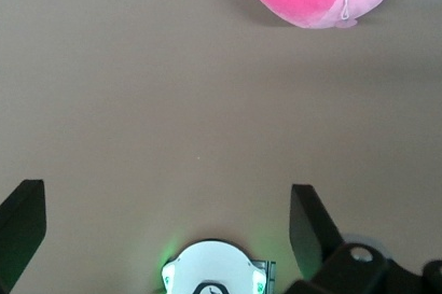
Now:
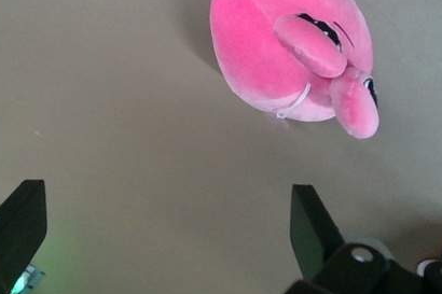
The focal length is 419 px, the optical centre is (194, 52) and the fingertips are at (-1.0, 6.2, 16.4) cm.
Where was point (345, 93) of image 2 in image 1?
out of view
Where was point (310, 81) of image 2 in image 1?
out of view
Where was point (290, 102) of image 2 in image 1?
[342, 2]
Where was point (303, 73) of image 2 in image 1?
out of view
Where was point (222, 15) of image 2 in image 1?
out of view
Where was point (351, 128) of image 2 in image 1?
out of view
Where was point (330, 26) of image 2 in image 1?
out of view
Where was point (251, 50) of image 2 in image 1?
out of view
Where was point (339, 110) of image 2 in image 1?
out of view
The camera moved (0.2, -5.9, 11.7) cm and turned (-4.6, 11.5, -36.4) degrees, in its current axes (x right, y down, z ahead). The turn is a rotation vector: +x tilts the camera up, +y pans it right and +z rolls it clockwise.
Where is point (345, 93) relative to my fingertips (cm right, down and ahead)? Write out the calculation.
Same point in image 1: out of view, so can't triangulate
Depth by eye ≈ 33.3 cm
Right of the camera = (x - centre x) · depth / focal length = (345 - 194) · 33.3 / 419 = 12.0 cm
Down from the camera = (y - centre y) · depth / focal length = (93 - 52) · 33.3 / 419 = 3.3 cm
Offset = (right, down, depth) - fingertips = (12.0, 3.3, 33.3) - (-1.0, 6.2, 16.4) = (13.0, -2.9, 16.9) cm
Would the fingertips close on that exact spot? no
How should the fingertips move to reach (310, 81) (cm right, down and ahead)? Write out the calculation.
Same point in image 1: out of view, so can't triangulate
Depth by eye ≈ 36.5 cm
Right of the camera = (x - centre x) · depth / focal length = (310 - 194) · 36.5 / 419 = 10.1 cm
Down from the camera = (y - centre y) · depth / focal length = (81 - 52) · 36.5 / 419 = 2.5 cm
Offset = (right, down, depth) - fingertips = (10.1, 2.5, 36.5) - (-1.0, 6.2, 16.4) = (11.1, -3.7, 20.1) cm
Would the fingertips close on that exact spot? no
